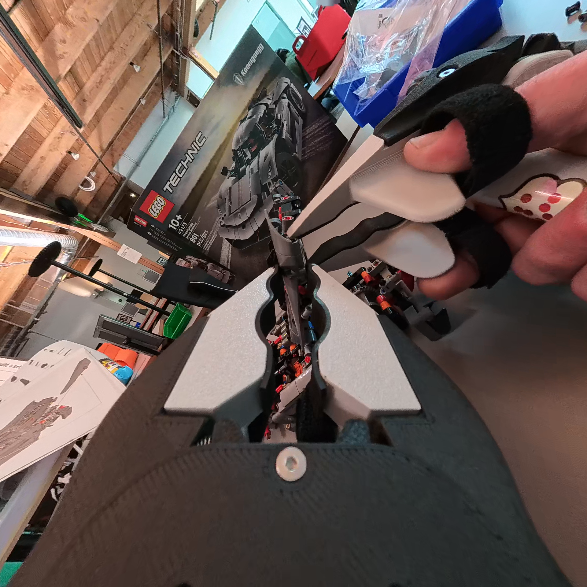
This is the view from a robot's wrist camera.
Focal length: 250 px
Report the depth value at the spot at pixel (581, 115). [inches]
Answer:
Estimated at 3.3 inches.
I'd like the distance from the camera to the spot at pixel (216, 407). [inches]
Answer:
Somewhere near 2.5 inches.
What's farther from the viewpoint: the spot at pixel (45, 208) or the spot at pixel (586, 553)?
Answer:
The spot at pixel (45, 208) is the farther one.
How far does the spot at pixel (254, 235) lie from the point of view of this shot, in inches?
Answer:
Estimated at 19.7 inches.
